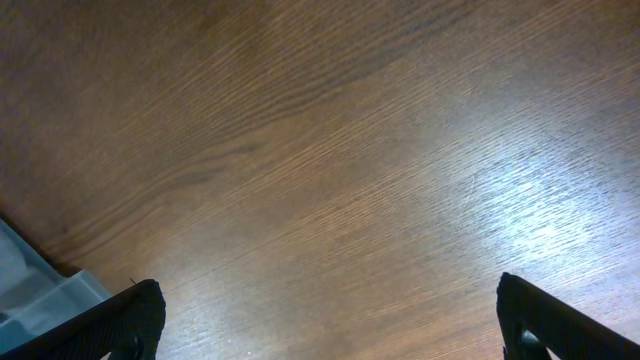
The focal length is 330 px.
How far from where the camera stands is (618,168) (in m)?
0.225

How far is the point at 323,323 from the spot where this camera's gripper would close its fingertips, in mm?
237

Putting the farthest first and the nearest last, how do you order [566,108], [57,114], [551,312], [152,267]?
[152,267], [57,114], [566,108], [551,312]

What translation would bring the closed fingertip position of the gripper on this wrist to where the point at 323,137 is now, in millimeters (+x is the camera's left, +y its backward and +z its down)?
(-5, -146, -65)

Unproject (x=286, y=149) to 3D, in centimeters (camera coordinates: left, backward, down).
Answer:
(2.3, -24.8, -2.2)

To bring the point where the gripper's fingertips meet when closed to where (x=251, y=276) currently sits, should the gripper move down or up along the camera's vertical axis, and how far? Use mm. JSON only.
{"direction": "down", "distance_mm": 55}

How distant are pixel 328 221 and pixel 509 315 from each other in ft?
0.605

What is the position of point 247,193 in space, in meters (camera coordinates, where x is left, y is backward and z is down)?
(0.057, -0.265, 0.012)

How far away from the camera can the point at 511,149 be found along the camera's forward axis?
8.99 inches

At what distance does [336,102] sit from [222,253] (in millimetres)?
168

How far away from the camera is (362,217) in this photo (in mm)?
262

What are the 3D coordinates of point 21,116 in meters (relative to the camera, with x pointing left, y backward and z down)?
(0.243, -0.264, -0.051)

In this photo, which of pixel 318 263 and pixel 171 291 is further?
pixel 171 291

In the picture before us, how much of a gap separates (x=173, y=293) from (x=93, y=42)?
22.8 centimetres

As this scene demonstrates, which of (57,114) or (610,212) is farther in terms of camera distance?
(57,114)

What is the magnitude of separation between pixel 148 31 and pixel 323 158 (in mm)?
154

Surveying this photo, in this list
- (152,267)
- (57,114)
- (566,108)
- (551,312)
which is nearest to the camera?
(551,312)

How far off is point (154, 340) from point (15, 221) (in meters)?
0.323

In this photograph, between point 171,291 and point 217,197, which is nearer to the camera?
point 217,197

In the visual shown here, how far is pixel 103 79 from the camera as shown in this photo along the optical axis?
0.244m

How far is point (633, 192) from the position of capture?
0.230 m

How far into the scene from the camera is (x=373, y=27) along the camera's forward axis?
21.0 cm

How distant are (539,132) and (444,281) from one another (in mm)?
138

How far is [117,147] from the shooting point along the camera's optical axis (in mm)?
264

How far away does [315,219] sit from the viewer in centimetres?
26.8

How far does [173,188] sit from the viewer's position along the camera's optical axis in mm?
272

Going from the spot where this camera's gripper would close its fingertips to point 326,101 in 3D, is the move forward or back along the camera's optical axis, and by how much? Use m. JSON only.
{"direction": "forward", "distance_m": 0.136}
